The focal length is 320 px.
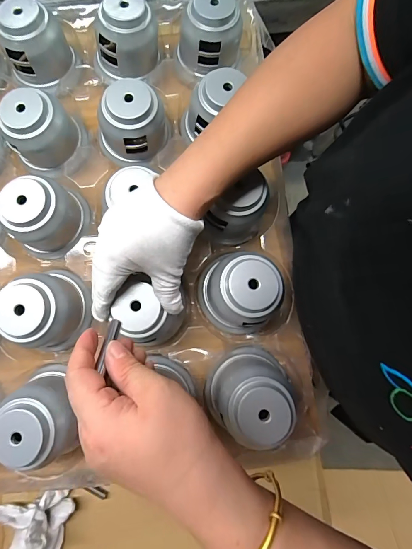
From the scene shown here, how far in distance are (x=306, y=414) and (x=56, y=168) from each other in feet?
1.29

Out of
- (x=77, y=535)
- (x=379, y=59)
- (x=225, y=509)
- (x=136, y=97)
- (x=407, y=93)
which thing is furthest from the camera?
(x=77, y=535)

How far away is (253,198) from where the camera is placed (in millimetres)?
318

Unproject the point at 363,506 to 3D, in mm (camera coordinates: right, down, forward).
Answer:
(381, 562, 904)

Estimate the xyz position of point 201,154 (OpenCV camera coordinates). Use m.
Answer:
(-0.004, -0.096, 0.249)

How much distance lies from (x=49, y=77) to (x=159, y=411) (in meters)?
0.41

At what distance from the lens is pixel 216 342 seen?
0.38 m

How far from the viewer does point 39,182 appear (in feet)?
1.00

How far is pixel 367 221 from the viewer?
0.20m

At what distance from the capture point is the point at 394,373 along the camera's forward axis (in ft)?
0.58

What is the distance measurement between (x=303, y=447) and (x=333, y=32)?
1.249 feet

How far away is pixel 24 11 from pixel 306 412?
1.744ft

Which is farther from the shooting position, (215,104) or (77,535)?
(77,535)

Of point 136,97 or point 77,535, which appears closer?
point 136,97

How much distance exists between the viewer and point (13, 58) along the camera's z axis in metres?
0.34

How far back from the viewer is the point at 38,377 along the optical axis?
0.35 metres

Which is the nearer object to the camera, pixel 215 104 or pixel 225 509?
pixel 225 509

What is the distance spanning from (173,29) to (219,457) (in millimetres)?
510

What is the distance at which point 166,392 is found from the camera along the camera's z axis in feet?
0.66

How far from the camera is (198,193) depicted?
24.8 cm

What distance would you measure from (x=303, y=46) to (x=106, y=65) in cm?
25.4

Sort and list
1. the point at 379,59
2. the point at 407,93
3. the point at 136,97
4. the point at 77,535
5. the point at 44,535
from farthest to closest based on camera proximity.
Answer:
the point at 77,535 → the point at 44,535 → the point at 136,97 → the point at 379,59 → the point at 407,93

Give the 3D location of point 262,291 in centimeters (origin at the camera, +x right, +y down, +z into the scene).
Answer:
(5.0, 1.4, 30.8)
